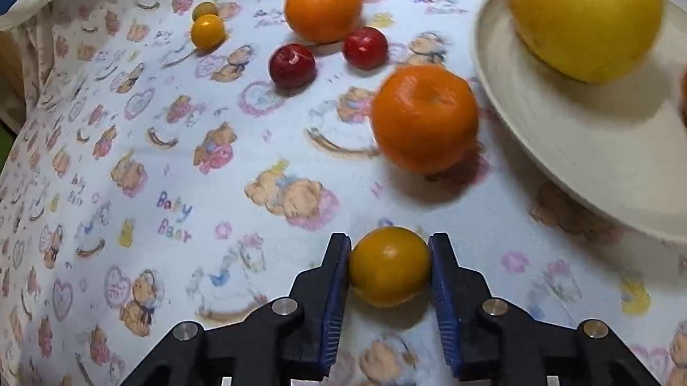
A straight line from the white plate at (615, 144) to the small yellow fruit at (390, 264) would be 12.0cm long.
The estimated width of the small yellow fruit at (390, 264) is 2.8cm.
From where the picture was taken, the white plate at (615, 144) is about 13.6cm away.
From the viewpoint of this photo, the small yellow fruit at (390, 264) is 10.3cm away.
